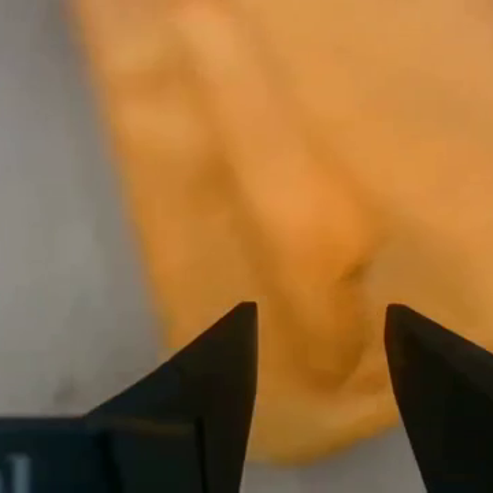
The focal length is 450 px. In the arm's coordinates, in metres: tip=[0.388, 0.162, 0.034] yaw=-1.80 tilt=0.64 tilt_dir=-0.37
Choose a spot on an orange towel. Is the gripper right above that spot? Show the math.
Orange towel: pixel (373, 159)
Where the gripper would land: (308, 336)
Error right in the picture ≈ 0.026 m
Error up in the picture ≈ 0.068 m
Picture right, in the arm's axes = (cos(yaw), sin(yaw)) = (cos(-1.80), sin(-1.80)) = (-0.227, -0.974)
Picture up, in the arm's axes = (-sin(yaw), cos(yaw)) = (0.974, -0.227)
Move = error right × picture right + error up × picture up = 0.026 × (-0.227, -0.974) + 0.068 × (0.974, -0.227) = (0.060, -0.041) m
New position = tip + move = (0.388, 0.162) + (0.060, -0.041) = (0.448, 0.121) m
Distance to move = √(0.060² + (-0.041)²) = 0.073 m
Lined up (within 0.02 m)? 0.073 ≥ 0.02, so no
